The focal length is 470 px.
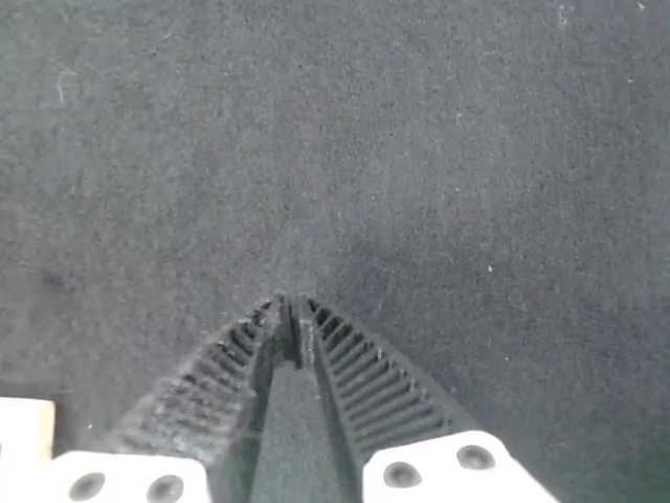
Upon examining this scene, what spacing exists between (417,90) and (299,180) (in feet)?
0.158

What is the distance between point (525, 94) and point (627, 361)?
9.0 centimetres

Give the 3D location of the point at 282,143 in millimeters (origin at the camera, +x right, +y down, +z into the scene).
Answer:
(-15, -32, 152)

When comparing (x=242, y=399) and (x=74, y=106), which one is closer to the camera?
(x=242, y=399)

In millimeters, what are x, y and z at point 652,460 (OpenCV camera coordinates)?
(100, 67, 146)

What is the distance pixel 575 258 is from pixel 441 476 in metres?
0.103

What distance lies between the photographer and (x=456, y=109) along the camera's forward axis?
0.506ft

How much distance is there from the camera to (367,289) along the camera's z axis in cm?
14.9

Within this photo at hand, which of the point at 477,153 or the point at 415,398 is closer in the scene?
the point at 415,398

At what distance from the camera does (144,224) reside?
149mm

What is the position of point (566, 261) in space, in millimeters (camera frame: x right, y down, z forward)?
(75, 5, 151)

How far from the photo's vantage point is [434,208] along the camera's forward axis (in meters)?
0.151

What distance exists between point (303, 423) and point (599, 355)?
9.4 cm

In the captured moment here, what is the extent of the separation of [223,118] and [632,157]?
0.434 ft

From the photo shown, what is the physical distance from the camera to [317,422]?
14.4 centimetres

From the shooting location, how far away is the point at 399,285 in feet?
0.489

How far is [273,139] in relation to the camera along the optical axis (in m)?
0.152

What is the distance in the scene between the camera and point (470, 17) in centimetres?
15.7

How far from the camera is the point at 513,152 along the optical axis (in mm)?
153

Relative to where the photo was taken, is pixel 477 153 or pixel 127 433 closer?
pixel 127 433

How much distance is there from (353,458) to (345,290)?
7.2 cm
